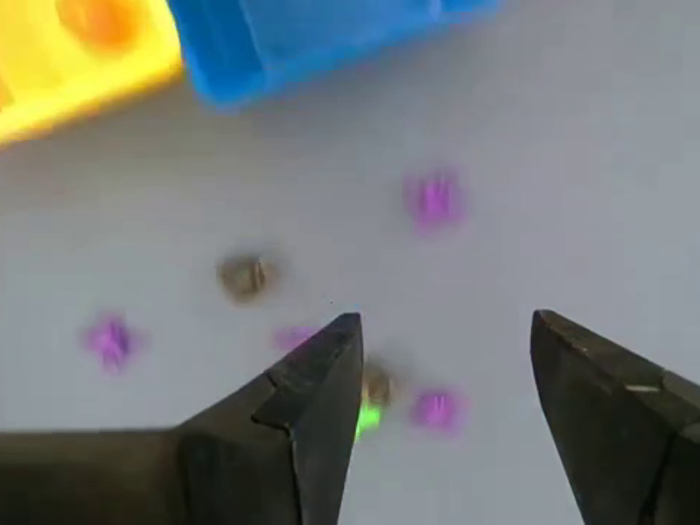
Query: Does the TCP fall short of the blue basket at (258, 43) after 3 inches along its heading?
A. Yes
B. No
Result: A. Yes
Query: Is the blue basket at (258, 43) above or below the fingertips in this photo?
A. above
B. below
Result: A. above
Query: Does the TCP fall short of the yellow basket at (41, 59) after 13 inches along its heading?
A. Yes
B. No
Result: B. No
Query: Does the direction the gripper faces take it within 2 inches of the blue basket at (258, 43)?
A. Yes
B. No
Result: B. No
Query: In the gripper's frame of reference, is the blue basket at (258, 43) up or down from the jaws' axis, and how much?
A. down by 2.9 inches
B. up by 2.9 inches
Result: B. up by 2.9 inches
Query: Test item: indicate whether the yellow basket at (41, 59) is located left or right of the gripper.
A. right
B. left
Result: B. left
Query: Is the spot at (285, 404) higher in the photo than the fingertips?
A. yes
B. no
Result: B. no
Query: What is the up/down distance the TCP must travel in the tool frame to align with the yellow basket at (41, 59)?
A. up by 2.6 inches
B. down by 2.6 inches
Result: A. up by 2.6 inches
